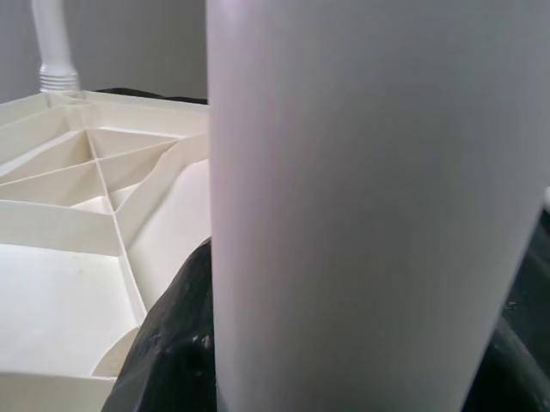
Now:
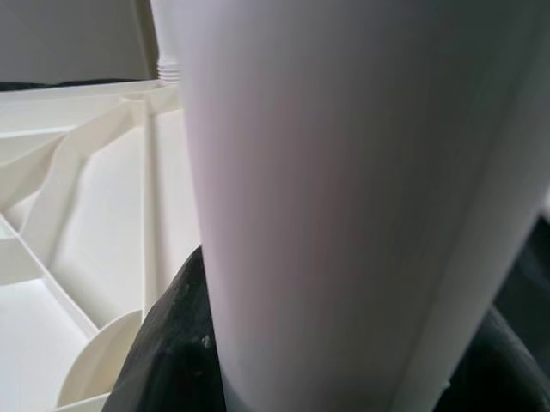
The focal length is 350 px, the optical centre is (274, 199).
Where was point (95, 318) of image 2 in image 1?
hidden
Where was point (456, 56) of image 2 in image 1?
out of view
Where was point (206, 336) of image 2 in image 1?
on the gripper
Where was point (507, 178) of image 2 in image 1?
out of view
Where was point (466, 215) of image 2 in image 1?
out of view
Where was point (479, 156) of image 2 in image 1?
out of view
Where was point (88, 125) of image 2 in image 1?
[193, 138]
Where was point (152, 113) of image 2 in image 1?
hidden
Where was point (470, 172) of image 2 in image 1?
out of view
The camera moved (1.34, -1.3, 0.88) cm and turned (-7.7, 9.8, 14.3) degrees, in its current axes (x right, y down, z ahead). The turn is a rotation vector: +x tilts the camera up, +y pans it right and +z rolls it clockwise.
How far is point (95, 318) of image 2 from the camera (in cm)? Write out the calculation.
Match in image 1: hidden, so can't triangulate
Depth by eye: about 16.7 cm
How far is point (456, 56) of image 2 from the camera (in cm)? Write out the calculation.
Match in image 1: out of view, so can't triangulate
Depth by eye: about 4.0 cm
